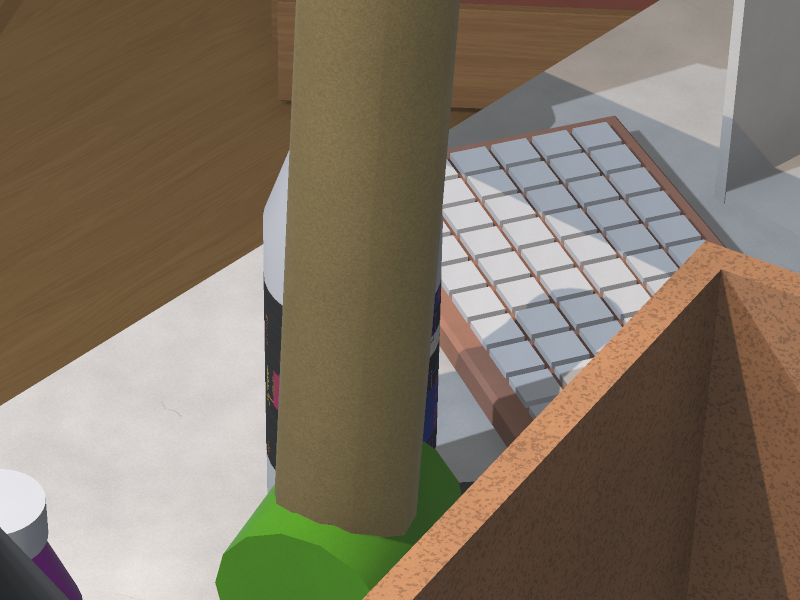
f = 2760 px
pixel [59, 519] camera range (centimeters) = 100.2
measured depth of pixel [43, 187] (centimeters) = 234.4
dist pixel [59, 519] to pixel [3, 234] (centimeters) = 130.8
